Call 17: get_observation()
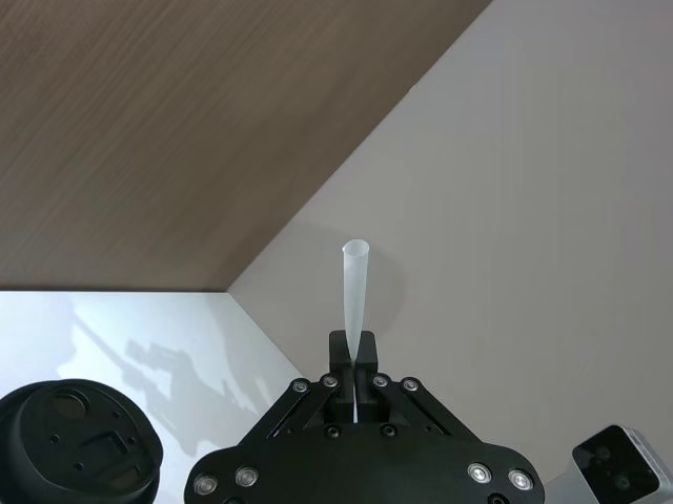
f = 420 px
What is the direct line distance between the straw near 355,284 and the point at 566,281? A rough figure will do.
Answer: 601 millimeters
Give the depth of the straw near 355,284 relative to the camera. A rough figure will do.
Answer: 149 millimeters
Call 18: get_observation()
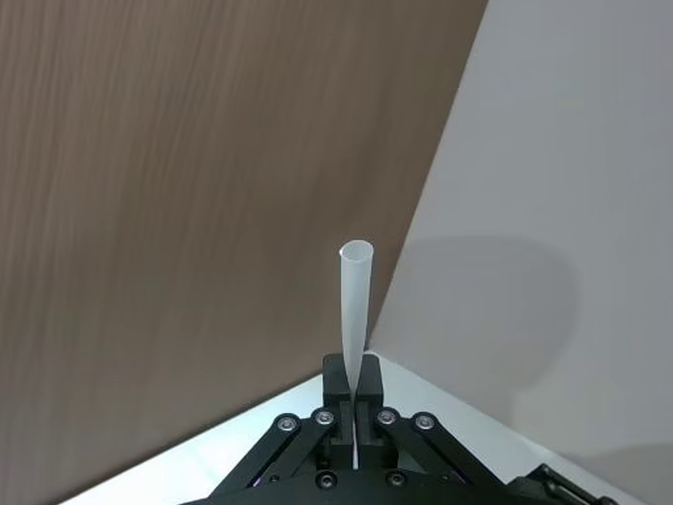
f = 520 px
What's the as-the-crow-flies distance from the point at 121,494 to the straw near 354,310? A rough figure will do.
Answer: 387 millimeters
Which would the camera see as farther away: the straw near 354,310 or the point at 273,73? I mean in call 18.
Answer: the point at 273,73
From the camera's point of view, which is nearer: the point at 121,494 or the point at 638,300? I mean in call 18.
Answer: the point at 121,494
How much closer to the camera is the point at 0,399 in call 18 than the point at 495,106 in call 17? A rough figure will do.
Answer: 351 millimeters
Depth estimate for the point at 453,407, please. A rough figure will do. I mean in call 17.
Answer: 688 millimeters
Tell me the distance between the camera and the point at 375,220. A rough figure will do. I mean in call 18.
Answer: 689 millimeters
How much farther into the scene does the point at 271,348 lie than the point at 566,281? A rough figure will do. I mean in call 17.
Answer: 120 millimeters
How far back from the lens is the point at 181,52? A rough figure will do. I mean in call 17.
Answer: 337 millimeters
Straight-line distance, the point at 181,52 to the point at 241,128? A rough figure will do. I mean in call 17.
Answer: 137 millimeters
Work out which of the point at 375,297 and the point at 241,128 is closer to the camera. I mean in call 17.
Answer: the point at 241,128
